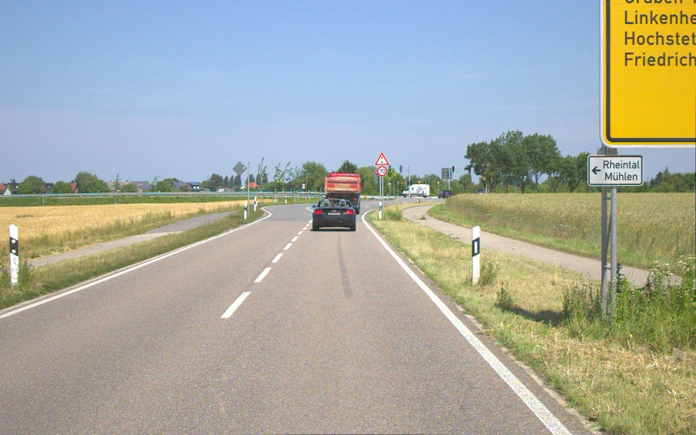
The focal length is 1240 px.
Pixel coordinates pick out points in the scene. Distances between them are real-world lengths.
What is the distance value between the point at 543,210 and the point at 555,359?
50.4 m

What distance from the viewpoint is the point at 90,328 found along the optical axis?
14292 millimetres

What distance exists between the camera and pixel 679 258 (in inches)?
1258

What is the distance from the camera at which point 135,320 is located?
49.7 ft

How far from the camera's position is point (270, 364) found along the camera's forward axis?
1128 cm

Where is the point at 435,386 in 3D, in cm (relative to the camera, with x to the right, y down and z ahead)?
(72, 138, 995)

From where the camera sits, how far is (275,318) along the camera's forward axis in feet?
50.1

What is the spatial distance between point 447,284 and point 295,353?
9263mm

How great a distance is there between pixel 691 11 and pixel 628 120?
51.9 inches

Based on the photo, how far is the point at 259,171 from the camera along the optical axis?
7032 centimetres

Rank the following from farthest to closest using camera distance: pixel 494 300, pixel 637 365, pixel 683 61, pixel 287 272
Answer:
pixel 287 272 → pixel 494 300 → pixel 683 61 → pixel 637 365

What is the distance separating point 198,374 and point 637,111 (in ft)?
18.4

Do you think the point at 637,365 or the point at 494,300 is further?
the point at 494,300

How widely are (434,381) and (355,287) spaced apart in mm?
9894

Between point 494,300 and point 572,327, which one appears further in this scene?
point 494,300

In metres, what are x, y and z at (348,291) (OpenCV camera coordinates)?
(0.05, 1.22, 19.35)

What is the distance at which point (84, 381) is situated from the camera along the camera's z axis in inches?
401

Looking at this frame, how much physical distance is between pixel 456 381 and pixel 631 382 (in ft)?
4.68

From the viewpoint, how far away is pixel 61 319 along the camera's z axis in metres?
15.3

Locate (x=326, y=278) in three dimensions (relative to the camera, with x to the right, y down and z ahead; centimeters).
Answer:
(-34, 117, 2251)

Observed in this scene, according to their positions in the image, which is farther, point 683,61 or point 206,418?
point 683,61

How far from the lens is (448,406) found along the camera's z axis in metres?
9.03

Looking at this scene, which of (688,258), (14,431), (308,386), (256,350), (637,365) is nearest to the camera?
(14,431)
